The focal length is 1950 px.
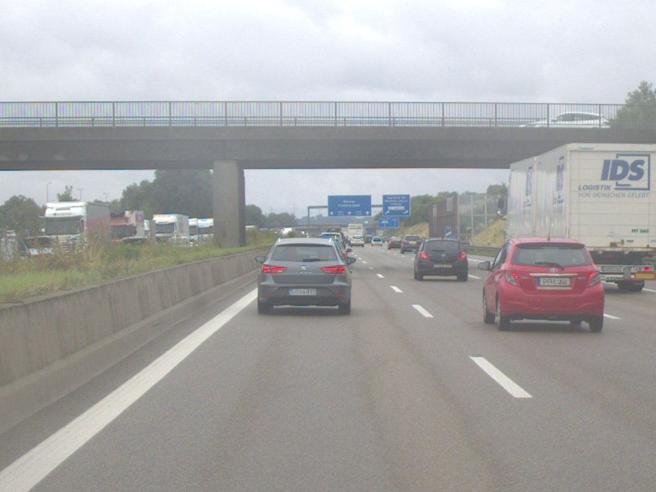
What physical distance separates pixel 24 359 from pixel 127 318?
7.10 m

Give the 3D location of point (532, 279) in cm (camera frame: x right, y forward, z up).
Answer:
(308, 2944, -50)

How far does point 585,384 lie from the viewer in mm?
20484

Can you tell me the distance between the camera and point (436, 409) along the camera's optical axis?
17561 millimetres

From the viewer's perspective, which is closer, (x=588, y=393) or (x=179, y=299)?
(x=588, y=393)

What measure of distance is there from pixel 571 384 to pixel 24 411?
7.37 metres

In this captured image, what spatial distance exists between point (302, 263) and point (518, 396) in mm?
15226

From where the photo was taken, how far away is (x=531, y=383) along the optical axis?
67.1ft

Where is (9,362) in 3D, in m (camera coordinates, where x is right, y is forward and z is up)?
(-2.43, 14.96, -0.88)

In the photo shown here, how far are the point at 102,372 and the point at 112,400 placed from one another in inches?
58.5

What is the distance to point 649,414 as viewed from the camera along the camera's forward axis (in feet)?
56.4

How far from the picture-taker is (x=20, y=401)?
49.5 feet

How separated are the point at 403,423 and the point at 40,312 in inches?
128

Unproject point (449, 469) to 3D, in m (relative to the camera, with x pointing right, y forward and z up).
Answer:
(0.81, 13.02, -1.48)

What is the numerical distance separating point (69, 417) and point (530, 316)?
1355cm

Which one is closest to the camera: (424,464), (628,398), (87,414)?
(424,464)

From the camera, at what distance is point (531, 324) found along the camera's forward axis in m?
29.3

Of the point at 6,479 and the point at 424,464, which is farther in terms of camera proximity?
the point at 424,464

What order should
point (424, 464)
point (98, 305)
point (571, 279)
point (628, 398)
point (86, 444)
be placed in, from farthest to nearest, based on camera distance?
point (571, 279) → point (98, 305) → point (628, 398) → point (86, 444) → point (424, 464)

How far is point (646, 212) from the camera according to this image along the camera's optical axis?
50.8 metres

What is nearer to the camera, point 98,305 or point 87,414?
point 87,414

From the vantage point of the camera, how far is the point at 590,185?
50.8 meters

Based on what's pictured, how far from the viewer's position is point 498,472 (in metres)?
12.9
